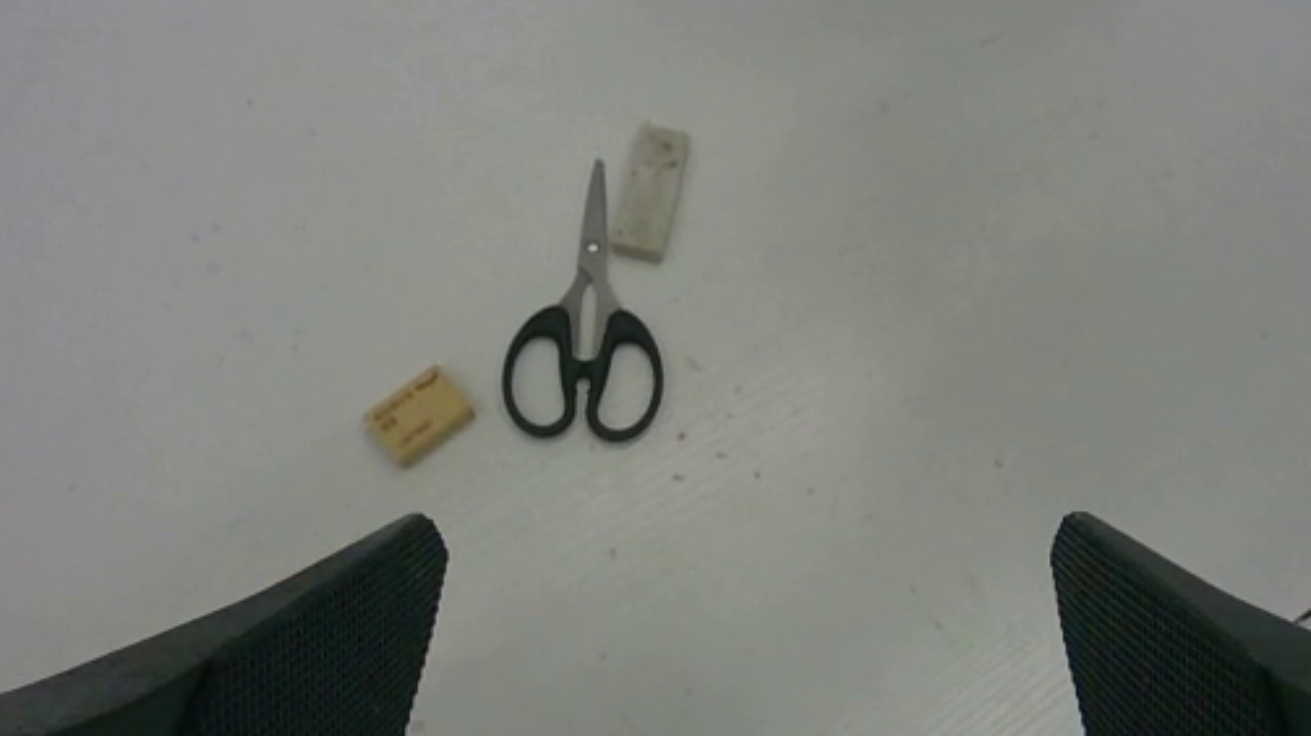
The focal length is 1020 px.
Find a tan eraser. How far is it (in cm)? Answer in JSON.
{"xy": [419, 416], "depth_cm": 35.7}
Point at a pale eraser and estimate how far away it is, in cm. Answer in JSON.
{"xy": [651, 194], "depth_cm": 39.7}
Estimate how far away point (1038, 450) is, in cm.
40.0
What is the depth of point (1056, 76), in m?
0.45
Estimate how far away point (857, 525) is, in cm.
38.1
